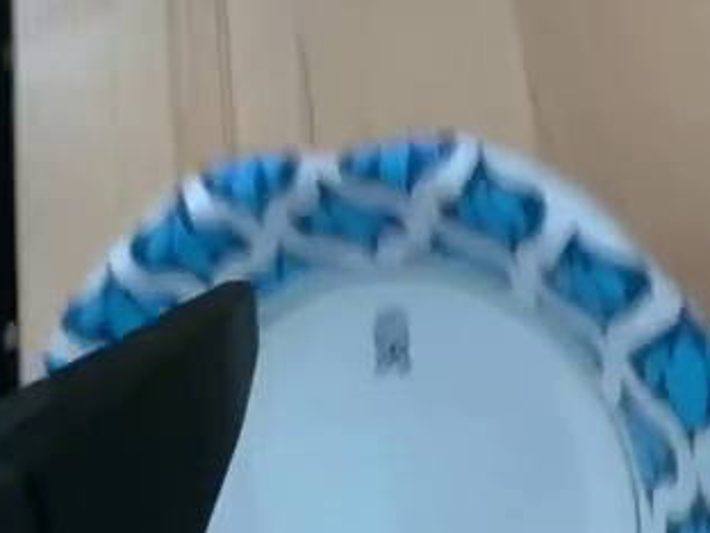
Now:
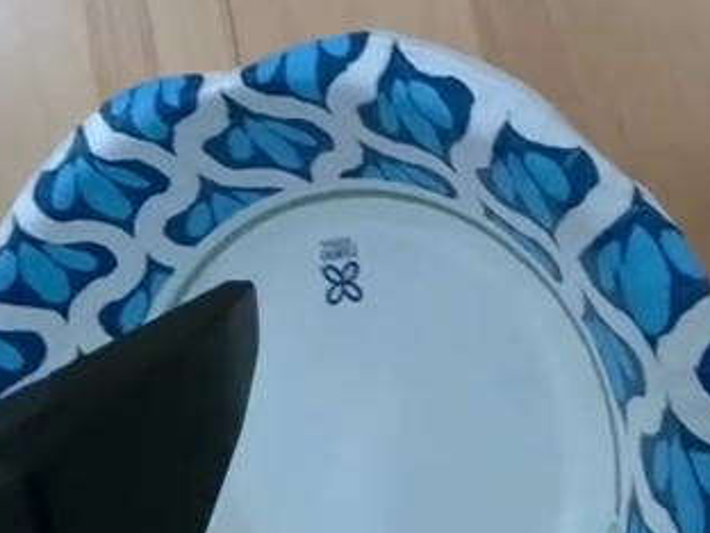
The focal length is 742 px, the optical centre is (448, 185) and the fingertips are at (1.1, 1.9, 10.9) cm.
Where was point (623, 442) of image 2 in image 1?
[647, 523]
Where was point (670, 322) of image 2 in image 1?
[706, 420]
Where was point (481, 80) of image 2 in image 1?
[555, 190]
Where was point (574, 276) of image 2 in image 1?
[617, 370]
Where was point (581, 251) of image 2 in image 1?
[628, 348]
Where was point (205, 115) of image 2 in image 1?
[299, 194]
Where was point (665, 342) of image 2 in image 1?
[701, 439]
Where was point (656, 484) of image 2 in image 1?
out of view
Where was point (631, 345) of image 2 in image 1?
[666, 430]
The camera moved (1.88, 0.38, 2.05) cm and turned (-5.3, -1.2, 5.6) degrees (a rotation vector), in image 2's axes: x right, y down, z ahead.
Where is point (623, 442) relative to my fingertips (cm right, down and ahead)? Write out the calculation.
Same point in image 1: (647, 523)
Lens distortion: small
Corrected for the turn = (647, 523) rotated by (5.3, 1.2, -5.6) degrees = (684, 424)
Shift in x = 684 - 623 = 61 px
Pixels from centre = 684 - 448 = 236 px
Depth = (focal length * move right - pixels from centre * move ahead) / shift = (742 * 1.88 - 236 * 2.05) / 61 = (1394.96 - 483.8) / 61 = 911.16 / 61 = 14.9 cm
Right of the camera = (x - centre x) * depth / focal length = (623 - 448) * 14.9 / 742 = 3.5 cm
Down from the camera = (y - centre y) * depth / focal length = (442 - 185) * 14.9 / 742 = 5.2 cm
From the fingertips = (right, down, depth) - fingertips = (3.5, 5.2, 14.9) - (1.1, 1.9, 10.9) = (2.4, 3.3, 4.0) cm
Between the fingers? no
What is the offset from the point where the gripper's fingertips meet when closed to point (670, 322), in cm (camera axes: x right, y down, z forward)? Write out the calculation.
Same point in image 1: (706, 420)
Lens distortion: small
Corrected for the turn = (706, 420) rotated by (5.3, 1.2, -5.6) degrees = (736, 322)
Shift in x = 736 - 670 = 66 px
Pixels from centre = 736 - 448 = 288 px
Depth = (focal length * move right - pixels from centre * move ahead) / shift = (742 * 1.88 - 288 * 2.05) / 66 = (1394.96 - 590.4) / 66 = 804.56 / 66 = 12.2 cm
Right of the camera = (x - centre x) * depth / focal length = (670 - 448) * 12.2 / 742 = 3.7 cm
Down from the camera = (y - centre y) * depth / focal length = (322 - 185) * 12.2 / 742 = 2.3 cm
From the fingertips = (right, down, depth) - fingertips = (3.7, 2.3, 12.2) - (1.1, 1.9, 10.9) = (2.6, 0.4, 1.3) cm
Between the fingers? maybe
